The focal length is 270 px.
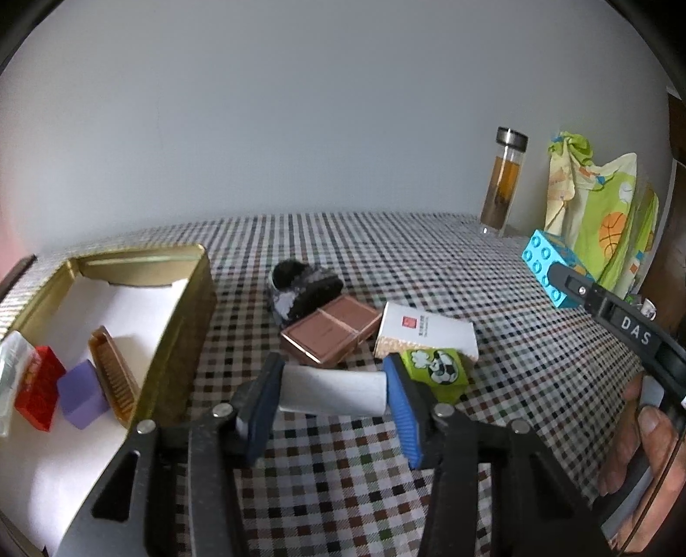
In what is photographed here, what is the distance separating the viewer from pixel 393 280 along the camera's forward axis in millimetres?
281

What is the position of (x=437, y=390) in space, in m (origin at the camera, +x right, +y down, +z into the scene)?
(0.055, 0.064, 0.137)

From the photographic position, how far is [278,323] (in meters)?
0.202

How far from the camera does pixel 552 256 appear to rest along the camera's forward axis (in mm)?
158

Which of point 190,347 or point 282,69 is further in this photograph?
point 282,69

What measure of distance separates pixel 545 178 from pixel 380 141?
0.494m

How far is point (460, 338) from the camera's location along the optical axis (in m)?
0.179

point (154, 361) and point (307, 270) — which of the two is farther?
point (307, 270)

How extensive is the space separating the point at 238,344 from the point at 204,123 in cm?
33.2

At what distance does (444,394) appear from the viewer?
0.138 m

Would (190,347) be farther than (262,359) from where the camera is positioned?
No

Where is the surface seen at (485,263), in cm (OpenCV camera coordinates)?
(20.6, -2.4, 34.6)

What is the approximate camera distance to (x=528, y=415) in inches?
5.75

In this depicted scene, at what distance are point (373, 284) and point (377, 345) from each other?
0.098 metres

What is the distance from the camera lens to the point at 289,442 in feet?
0.423

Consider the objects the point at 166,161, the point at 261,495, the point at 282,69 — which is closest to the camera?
the point at 261,495

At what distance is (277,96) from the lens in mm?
317

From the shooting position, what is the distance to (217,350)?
0.179 metres

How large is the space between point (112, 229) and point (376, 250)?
45.5 cm

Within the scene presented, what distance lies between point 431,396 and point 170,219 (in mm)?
452

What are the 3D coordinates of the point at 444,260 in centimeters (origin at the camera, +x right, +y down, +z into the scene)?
(13.6, -2.5, 33.7)

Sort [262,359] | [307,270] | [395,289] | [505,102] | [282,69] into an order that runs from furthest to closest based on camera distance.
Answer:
[505,102] > [282,69] > [395,289] > [307,270] > [262,359]

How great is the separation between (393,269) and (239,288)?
0.555 feet
